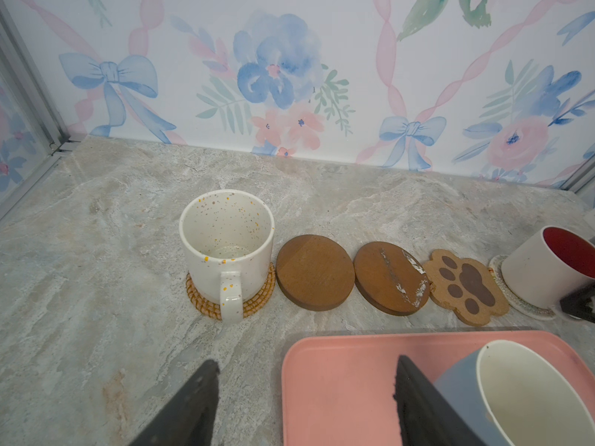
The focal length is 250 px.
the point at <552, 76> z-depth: 18.7 inches
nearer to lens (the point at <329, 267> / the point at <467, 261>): the point at <329, 267>
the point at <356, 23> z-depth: 15.8 inches
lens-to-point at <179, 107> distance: 18.5 inches
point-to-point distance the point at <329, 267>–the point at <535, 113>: 22.4 inches
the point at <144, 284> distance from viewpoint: 11.7 inches
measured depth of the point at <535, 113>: 20.5 inches
